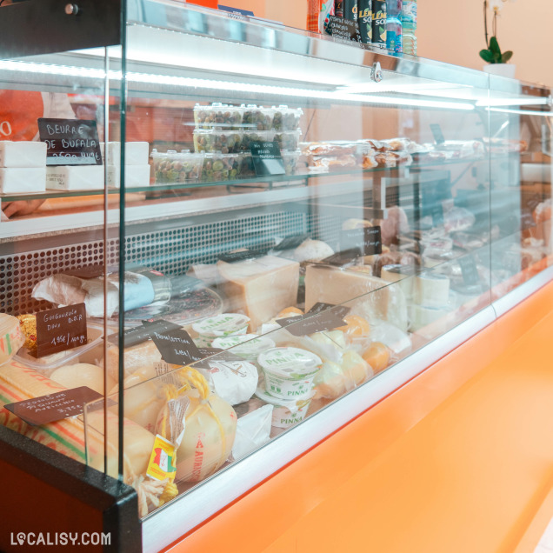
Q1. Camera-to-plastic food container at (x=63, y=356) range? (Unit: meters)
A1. approximately 1.38 m

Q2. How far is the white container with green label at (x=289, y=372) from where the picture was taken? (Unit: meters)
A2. approximately 1.45 m

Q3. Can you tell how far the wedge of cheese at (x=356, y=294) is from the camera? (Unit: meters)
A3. approximately 1.86 m

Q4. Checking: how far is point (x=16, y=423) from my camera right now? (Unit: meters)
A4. approximately 1.22 m

